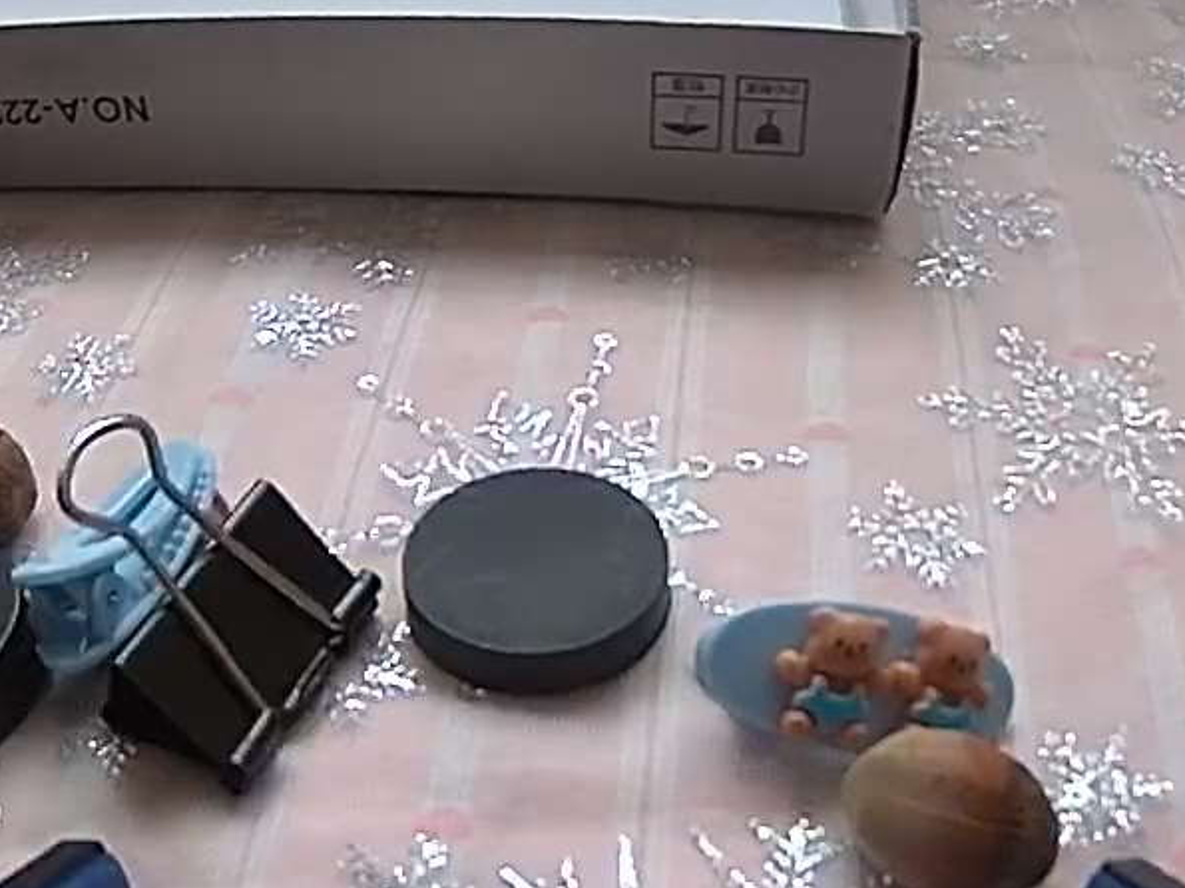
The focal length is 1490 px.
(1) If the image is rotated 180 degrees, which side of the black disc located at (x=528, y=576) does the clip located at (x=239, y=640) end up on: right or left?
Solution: right
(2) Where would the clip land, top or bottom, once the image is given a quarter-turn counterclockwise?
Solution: bottom
